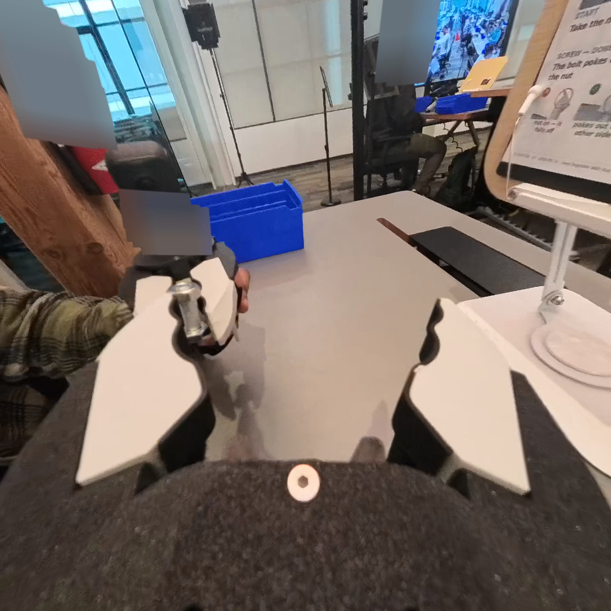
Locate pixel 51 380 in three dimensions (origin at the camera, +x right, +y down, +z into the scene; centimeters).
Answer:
(-41.6, 12.3, 42.0)

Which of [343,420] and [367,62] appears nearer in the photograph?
[343,420]

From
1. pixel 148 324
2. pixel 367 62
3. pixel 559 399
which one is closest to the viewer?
pixel 148 324

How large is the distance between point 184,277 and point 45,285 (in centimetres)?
310.5

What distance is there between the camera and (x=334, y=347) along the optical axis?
0.336 m

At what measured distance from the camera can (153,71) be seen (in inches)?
141.62

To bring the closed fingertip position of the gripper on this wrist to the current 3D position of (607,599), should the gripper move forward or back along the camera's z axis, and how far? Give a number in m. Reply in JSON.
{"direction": "back", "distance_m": 0.104}

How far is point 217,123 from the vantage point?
398.8cm

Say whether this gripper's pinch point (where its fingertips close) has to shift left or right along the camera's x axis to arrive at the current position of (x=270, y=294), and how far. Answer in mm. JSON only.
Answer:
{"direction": "left", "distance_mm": 62}

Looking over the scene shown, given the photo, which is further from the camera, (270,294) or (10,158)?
(10,158)

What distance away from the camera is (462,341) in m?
0.090

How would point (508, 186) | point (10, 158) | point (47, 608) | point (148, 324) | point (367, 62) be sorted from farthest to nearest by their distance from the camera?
point (367, 62)
point (10, 158)
point (508, 186)
point (148, 324)
point (47, 608)

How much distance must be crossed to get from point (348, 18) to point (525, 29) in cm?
299.6

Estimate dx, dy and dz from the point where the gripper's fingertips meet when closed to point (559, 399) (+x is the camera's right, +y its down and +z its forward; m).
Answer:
(0.241, 0.098, 0.100)

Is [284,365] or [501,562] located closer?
[501,562]

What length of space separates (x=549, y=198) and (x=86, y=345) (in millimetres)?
532

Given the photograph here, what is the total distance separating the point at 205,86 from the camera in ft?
12.087

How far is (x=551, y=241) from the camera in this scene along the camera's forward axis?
5.580 feet

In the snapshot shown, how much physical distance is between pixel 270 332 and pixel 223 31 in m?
5.185

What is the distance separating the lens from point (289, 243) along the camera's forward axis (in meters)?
0.548

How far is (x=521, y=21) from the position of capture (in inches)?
163.16

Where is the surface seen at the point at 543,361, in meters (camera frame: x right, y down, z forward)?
(0.252, 0.059, 0.271)

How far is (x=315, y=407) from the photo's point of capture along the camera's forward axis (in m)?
0.275

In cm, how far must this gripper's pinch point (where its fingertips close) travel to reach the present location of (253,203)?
59.7

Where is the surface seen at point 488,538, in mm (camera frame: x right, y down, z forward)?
(31, 39, 43)

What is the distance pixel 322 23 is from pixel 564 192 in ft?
17.881

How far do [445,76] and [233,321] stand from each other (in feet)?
15.927
